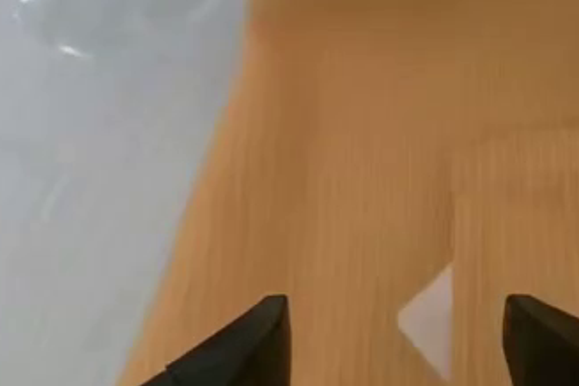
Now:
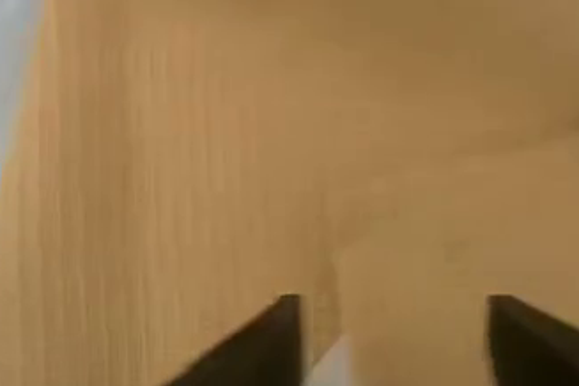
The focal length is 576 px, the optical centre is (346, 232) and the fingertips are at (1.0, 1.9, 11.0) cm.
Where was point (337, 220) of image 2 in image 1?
[459, 171]
